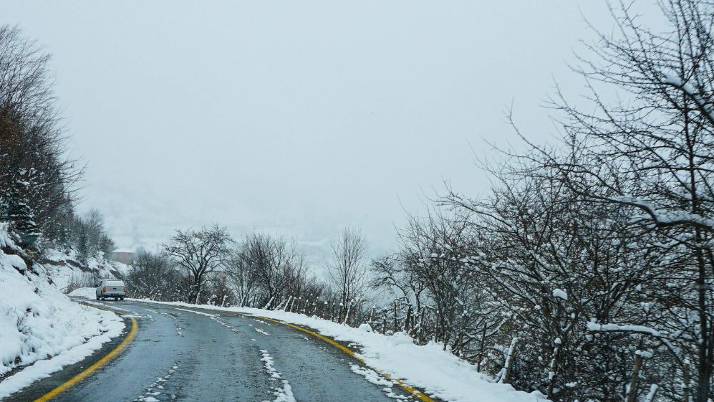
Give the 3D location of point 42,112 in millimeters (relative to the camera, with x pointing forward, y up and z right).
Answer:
(26108, 3615, -13110)

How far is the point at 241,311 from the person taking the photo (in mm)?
28702

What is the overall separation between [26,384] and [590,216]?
798 centimetres

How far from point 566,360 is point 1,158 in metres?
19.4

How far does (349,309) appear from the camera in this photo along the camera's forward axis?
27.3 metres

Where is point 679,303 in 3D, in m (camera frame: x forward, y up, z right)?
(8.12, -1.34, 4.12)

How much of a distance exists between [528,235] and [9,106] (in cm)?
2054

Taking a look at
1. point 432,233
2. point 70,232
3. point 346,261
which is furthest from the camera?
point 70,232

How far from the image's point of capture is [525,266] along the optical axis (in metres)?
10.8

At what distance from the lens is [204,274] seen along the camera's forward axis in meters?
53.9

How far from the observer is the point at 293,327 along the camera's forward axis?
64.1 feet

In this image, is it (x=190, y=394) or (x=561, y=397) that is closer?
(x=190, y=394)

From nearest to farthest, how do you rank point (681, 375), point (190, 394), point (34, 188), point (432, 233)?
point (190, 394), point (681, 375), point (432, 233), point (34, 188)

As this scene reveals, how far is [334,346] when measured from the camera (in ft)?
46.9

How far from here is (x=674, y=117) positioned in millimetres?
8126

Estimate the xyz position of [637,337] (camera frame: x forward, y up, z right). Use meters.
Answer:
(10.29, -2.26, 4.58)

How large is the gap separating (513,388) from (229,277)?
5076cm

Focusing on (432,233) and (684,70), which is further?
(432,233)

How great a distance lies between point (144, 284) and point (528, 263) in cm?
6765

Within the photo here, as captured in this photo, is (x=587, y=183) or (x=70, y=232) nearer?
(x=587, y=183)

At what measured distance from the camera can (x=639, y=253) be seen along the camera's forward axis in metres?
8.99

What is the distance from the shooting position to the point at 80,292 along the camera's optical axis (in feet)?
163

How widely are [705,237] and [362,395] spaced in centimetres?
483
